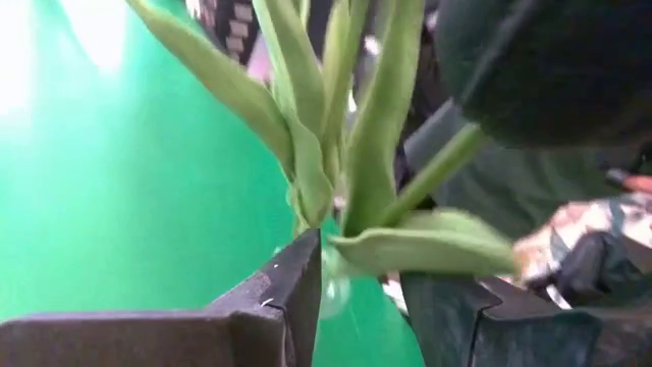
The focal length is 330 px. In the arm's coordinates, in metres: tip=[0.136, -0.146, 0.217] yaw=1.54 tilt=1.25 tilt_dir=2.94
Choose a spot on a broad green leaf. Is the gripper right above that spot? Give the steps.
Broad green leaf: at (385, 102)
Spot straight below the gripper: (359, 244)
Offset right in the picture ~ -0.013 m (measured in the arm's xy plane; from this camera angle, the point appears right of the landing spot)
Offset up in the picture ~ 0.020 m
Picture right, in the arm's axes = (cos(yaw), sin(yaw)) = (cos(1.54), sin(1.54)) = (0.031, 1.000)
Picture up, in the arm's axes = (-sin(yaw), cos(yaw)) = (-1.000, 0.031)
Move = offset right * picture right + offset up * picture up = -0.013 * (0.031, 1.000) + 0.020 * (-1.000, 0.031) = (-0.020, -0.012) m
New position = tip + move = (0.136, -0.146) + (-0.020, -0.012) = (0.116, -0.158) m
Length of the move = sqrt((-0.020)**2 + (-0.012)**2) = 0.023 m
Lined up (within 0.02 m)? 0.023 >= 0.02, so no
